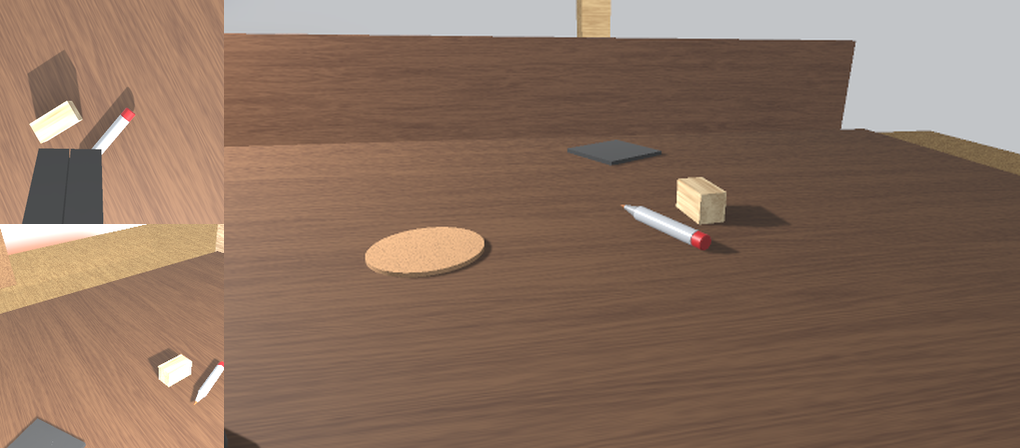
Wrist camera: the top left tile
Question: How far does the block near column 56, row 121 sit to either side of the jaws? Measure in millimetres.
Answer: Left by 34 mm.

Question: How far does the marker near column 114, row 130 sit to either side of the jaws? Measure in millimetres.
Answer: Right by 41 mm.

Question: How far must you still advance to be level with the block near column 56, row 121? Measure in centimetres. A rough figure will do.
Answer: 25 cm.

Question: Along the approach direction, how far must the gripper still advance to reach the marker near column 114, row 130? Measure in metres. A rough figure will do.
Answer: 0.25 m.

